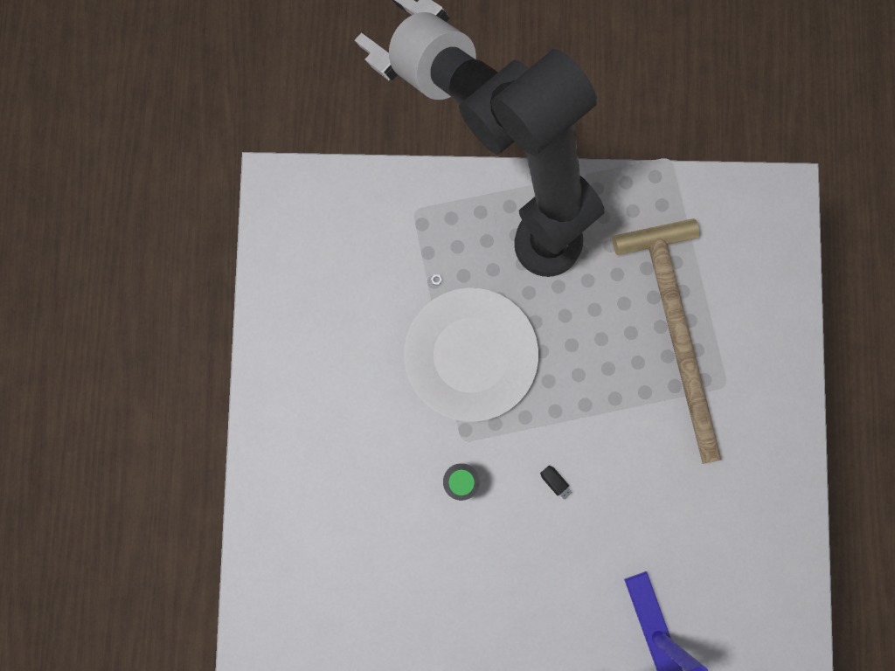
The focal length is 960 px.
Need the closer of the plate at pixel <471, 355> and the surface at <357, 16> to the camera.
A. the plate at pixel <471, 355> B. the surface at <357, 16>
A.
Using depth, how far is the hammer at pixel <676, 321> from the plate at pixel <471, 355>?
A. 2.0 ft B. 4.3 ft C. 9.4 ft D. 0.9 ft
D.
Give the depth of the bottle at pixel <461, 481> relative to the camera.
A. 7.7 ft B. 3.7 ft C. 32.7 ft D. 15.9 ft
B.
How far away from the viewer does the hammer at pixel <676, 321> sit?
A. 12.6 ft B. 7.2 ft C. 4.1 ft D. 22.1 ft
C.
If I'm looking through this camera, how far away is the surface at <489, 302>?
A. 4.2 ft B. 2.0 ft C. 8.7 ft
A.
